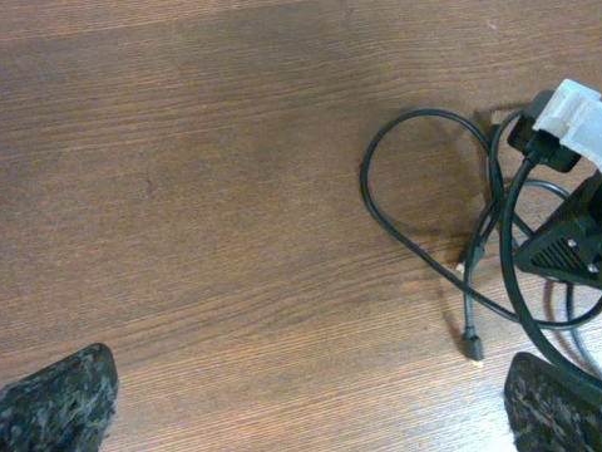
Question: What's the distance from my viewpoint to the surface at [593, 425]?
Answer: 3 inches.

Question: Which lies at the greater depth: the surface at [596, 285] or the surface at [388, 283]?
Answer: The surface at [388, 283].

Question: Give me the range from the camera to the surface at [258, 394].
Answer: 12 inches.

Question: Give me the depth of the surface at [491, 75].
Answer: 14 inches.

